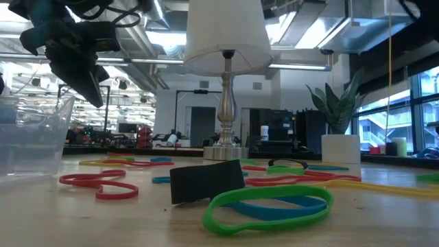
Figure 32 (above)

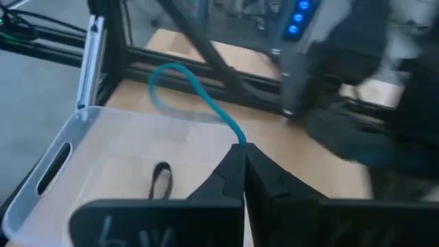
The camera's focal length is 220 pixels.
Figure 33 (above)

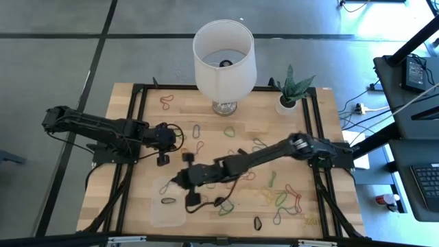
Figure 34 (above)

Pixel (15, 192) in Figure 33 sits 24.9 centimeters from the camera.
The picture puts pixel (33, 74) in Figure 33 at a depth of 36.6 centimeters.
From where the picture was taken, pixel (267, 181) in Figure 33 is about 7.0 centimeters away.
